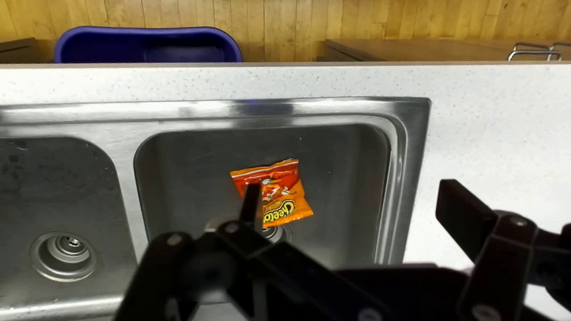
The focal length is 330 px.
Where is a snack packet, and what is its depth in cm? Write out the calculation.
Position in the image: (286, 207)
Edge pixels: (263, 166), (280, 224)
Apparent size = sqrt((280 - 263)^2 + (224 - 166)^2) = 60 px
Real size ≈ 11.5 cm
Distance = focal length * real size / apparent size = 330 * 11.5 / 60 = 63.2 cm
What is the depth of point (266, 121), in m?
0.427
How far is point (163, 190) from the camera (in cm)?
55.1
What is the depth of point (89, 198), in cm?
57.1
